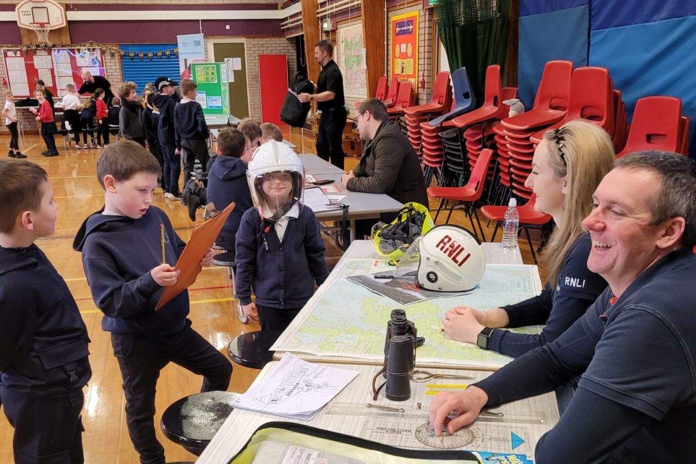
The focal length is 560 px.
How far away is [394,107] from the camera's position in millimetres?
8797

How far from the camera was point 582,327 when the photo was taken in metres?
1.46

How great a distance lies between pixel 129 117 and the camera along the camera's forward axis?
9.09 metres

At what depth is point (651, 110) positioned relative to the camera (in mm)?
4148

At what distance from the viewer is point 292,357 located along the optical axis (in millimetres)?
1733

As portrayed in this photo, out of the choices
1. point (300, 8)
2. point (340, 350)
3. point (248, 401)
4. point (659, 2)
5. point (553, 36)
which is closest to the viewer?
point (248, 401)

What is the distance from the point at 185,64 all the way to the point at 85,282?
24.7 feet

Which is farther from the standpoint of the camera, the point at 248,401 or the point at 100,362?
the point at 100,362

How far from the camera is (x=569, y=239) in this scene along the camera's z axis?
1.75m

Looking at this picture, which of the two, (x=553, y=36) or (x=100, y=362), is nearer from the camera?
(x=100, y=362)

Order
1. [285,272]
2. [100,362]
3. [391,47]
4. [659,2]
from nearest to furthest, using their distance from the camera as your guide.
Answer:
[285,272], [100,362], [659,2], [391,47]

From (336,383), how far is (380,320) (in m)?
0.44

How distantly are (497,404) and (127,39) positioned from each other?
16.2 metres

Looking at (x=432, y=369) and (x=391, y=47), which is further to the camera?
(x=391, y=47)

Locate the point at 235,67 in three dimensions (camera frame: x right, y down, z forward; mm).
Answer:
(-3109, -4554, 15547)

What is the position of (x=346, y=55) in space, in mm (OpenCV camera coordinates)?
(-30, -3685, 11711)

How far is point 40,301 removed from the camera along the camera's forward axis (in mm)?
1772

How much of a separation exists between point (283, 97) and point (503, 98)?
11.1 metres

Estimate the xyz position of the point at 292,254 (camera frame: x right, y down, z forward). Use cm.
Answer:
(-26, 11, 265)

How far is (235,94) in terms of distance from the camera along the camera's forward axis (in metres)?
16.3

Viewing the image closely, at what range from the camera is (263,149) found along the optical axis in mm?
2623

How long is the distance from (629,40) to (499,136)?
4.87ft

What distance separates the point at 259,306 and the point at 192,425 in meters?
0.91
